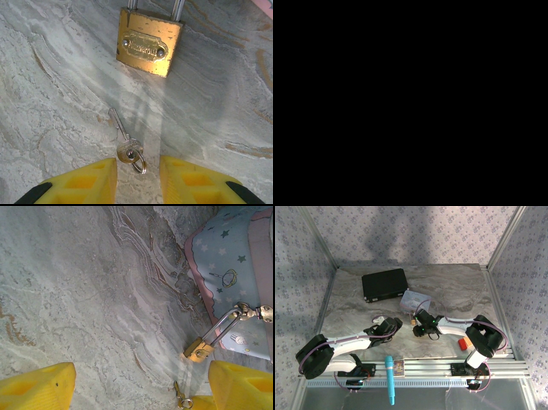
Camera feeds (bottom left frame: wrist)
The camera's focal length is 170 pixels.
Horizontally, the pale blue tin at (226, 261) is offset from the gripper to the right.
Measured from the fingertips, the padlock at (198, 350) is 10.1 cm away.
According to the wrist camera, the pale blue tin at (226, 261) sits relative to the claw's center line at 4.6 cm up.
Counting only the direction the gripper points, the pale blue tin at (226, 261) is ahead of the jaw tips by 8.4 cm.
